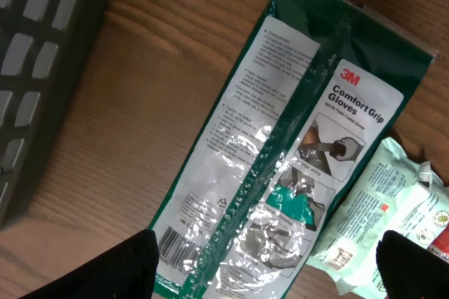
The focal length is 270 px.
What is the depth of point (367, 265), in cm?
22.2
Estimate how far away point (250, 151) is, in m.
0.22
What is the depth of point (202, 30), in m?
0.23
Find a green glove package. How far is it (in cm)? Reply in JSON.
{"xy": [328, 71], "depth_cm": 21.1}
